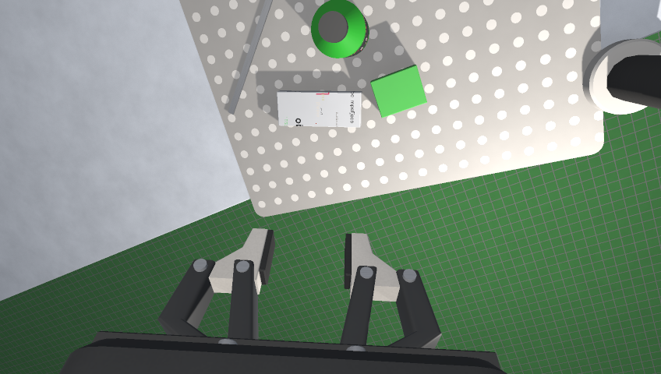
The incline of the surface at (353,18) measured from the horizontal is 55°.
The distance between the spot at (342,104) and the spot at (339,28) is 15 centimeters.
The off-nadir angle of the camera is 22°.
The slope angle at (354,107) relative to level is 0°.
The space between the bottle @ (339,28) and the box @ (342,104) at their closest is 5 centimeters.
